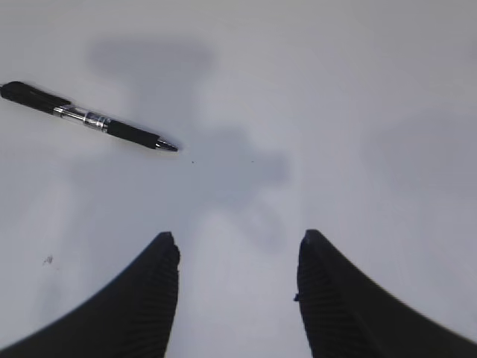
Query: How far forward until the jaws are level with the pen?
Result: 182 mm
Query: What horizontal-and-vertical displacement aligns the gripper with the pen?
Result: Left: 161 mm / up: 8 mm
